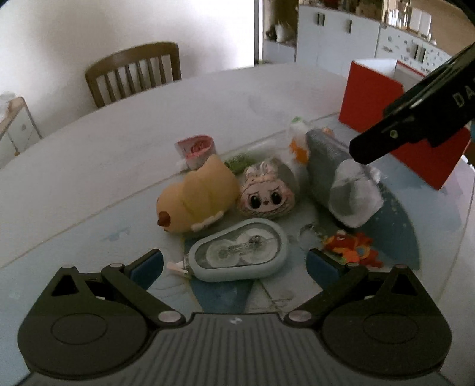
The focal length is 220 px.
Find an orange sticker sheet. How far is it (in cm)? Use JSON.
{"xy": [353, 246], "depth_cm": 16.9}
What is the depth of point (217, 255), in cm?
16.8
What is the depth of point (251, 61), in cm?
118.3
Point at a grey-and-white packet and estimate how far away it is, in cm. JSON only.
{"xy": [338, 181], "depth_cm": 15.9}
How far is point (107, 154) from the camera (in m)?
0.270
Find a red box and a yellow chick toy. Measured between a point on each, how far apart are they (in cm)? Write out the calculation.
Red box: pixel (370, 98), depth ≈ 25.7 cm
Yellow chick toy: pixel (195, 199), depth ≈ 16.2 cm
Offset across the image ≈ 26.9 cm
Depth offset = 25.7 - 16.2 = 9.5 cm
Straight-line distance = √(offset across the image² + depth offset²) = √(26.9² + 9.5²) = 28.5 cm
